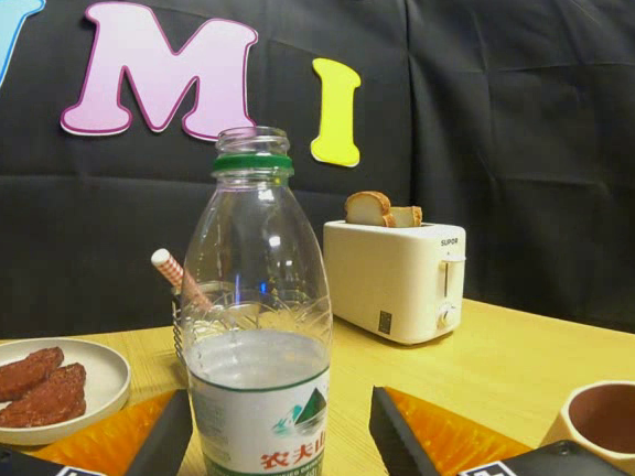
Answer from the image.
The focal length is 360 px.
What's the distance from my viewpoint to the wooden table @ (530,355) (centimetres)? Digits only.
37.5
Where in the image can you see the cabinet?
not found
Which sits in front relative to the camera, the point at (546,458) or the striped straw?
point at (546,458)
